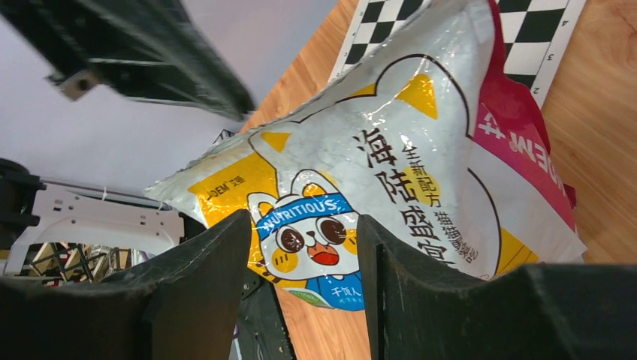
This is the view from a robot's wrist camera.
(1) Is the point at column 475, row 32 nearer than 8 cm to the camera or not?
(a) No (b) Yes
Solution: a
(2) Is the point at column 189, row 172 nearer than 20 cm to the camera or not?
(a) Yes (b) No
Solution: b
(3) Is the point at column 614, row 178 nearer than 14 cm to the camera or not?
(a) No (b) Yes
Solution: a
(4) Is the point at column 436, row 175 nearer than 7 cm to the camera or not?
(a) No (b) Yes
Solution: a
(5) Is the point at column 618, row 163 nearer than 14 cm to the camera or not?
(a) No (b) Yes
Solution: a
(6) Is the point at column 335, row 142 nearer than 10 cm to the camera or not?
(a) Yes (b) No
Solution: b
